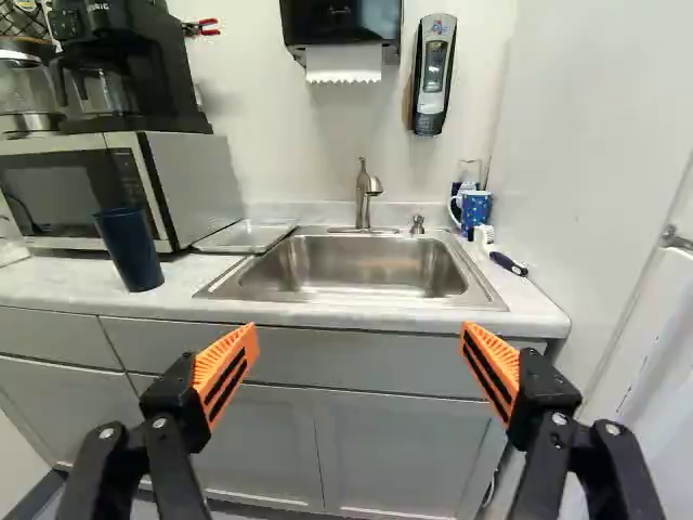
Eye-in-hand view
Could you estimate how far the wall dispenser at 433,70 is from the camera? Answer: 28.5 in
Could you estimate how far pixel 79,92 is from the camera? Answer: 24.6 in
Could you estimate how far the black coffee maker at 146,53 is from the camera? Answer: 24.5 in
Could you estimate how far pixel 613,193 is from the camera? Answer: 14.2 in
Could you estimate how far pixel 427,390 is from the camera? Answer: 21.0 in
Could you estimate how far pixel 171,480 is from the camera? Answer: 3.3 in
